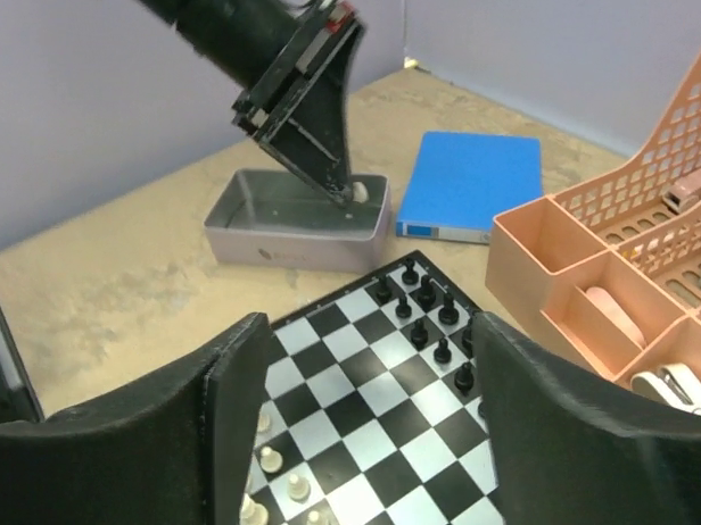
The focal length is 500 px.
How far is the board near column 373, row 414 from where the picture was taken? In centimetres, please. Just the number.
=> 39.5
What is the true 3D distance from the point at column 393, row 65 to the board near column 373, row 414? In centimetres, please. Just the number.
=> 69.9
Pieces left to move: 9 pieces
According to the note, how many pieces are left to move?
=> There are 9 pieces left to move.
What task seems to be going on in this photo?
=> Moving chess pieces with robot grippers.
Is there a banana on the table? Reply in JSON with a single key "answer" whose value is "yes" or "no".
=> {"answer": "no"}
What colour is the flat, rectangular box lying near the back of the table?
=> The flat, rectangular box is blue.
